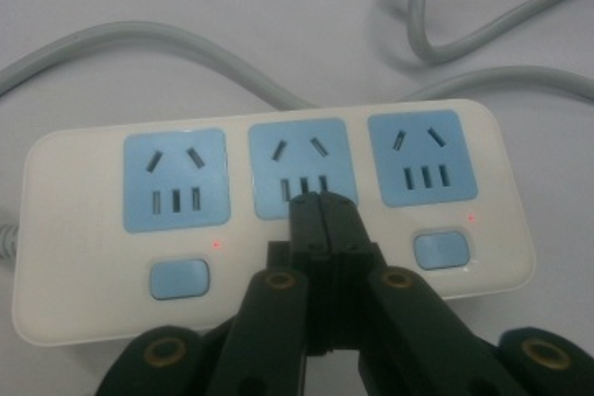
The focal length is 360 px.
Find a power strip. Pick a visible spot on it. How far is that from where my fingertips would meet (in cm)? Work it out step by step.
Where the fingertips would meet: pixel (314, 218), depth ≈ 11.2 cm
Power strip: pixel (154, 198), depth ≈ 11.7 cm
Ahead = object depth − fingertip depth = 11.7 − 11.2 = 0.5 cm
Right of the fingertips ≈ -5.2 cm
Down from the fingertips ≈ -0.6 cm
Straight-line distance = √(ahead² + right² + down²) = √(0.5² + (-5.2)² + (-0.6)²) = 5.3 cm
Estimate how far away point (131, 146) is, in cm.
12.1
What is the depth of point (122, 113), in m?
0.157
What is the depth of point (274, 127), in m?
0.125
